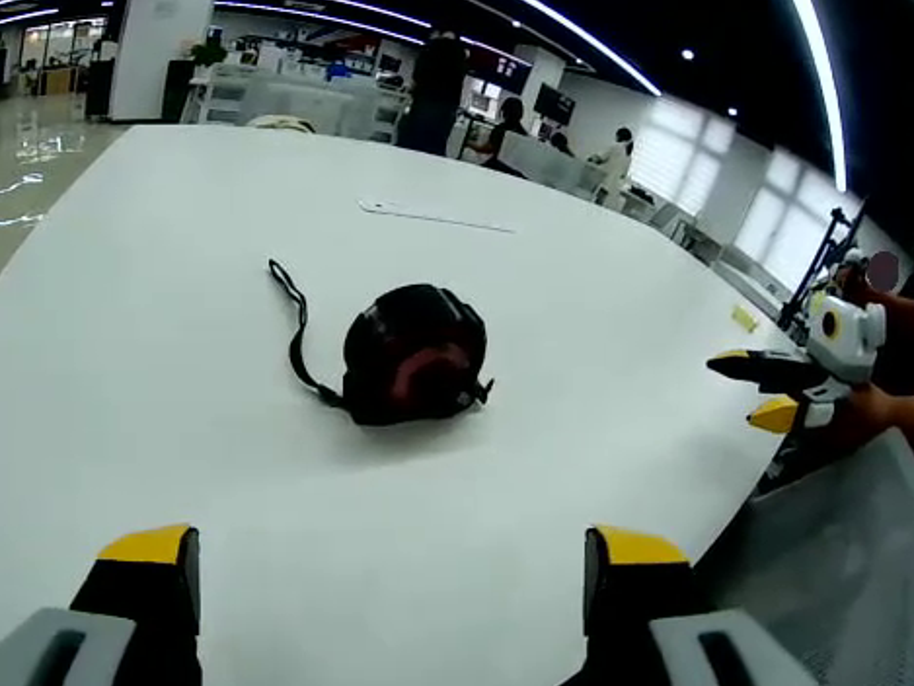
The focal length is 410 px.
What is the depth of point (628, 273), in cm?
78.4
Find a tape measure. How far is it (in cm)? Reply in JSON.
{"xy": [414, 353], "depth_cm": 22.6}
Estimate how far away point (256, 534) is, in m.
0.176
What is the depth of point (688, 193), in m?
4.617
